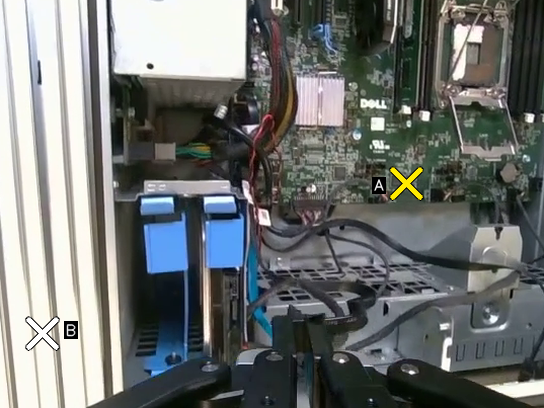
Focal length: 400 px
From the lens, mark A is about 0.389 m away.
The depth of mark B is 0.337 m.
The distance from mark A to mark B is 0.356 m.
